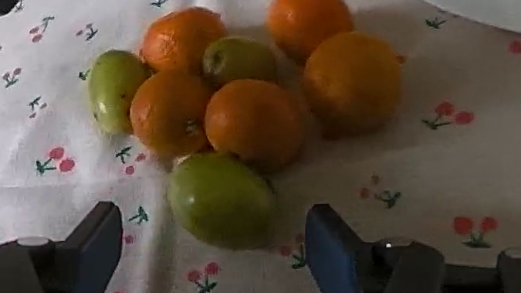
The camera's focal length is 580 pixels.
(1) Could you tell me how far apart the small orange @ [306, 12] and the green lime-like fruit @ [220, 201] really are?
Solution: 3.1 inches
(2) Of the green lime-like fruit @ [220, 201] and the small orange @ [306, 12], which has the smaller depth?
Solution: the green lime-like fruit
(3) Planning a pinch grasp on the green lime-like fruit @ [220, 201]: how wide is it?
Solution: 1.3 inches
